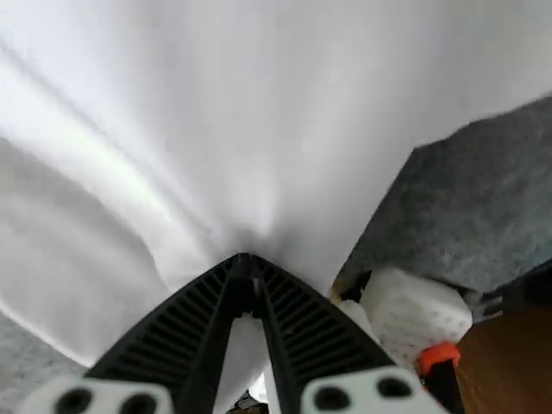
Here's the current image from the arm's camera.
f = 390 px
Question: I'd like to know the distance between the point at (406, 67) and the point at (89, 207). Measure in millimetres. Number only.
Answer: 117

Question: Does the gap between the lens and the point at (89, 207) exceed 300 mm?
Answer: No.

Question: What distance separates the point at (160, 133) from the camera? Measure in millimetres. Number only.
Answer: 128

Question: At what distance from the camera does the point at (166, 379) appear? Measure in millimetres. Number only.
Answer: 81

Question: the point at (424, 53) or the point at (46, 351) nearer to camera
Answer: point at (424, 53)

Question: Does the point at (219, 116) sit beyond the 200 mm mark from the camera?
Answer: No.

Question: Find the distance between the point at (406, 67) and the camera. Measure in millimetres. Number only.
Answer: 123

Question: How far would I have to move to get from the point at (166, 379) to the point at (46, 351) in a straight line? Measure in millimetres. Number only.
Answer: 133

